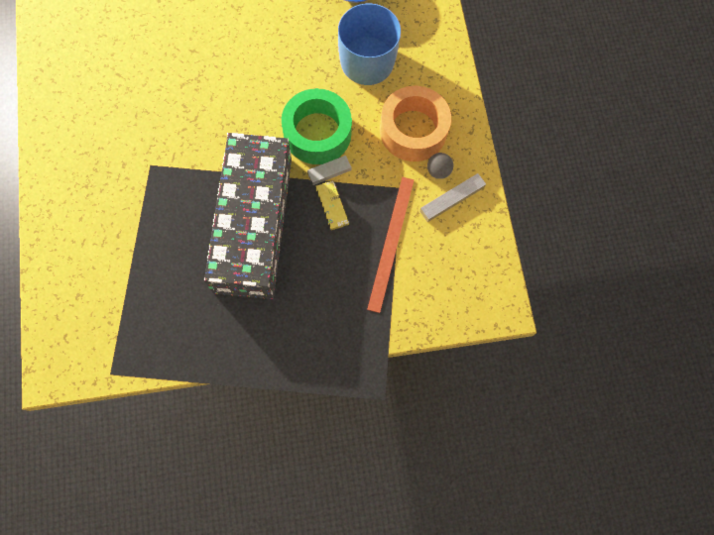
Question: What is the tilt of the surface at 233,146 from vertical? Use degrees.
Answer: roughly 90°

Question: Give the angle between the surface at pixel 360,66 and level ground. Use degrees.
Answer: roughly 89°

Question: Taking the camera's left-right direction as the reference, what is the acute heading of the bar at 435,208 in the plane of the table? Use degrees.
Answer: roughly 33°

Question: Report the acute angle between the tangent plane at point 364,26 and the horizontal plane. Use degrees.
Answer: roughly 87°

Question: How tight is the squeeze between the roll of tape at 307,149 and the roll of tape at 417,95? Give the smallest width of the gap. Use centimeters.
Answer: roughly 4.8 cm

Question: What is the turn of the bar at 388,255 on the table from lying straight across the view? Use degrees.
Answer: roughly 75°

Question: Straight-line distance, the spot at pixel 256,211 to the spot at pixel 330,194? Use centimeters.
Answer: roughly 14.1 cm

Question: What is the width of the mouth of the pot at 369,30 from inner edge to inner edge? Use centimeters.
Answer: roughly 9.9 cm

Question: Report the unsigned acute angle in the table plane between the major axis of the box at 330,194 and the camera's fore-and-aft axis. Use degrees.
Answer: roughly 24°

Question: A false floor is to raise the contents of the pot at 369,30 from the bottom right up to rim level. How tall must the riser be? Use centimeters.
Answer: roughly 8.4 cm

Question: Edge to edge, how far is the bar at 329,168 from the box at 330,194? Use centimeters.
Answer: roughly 0.6 cm

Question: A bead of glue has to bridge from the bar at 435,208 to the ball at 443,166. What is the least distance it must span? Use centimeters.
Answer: roughly 2.1 cm

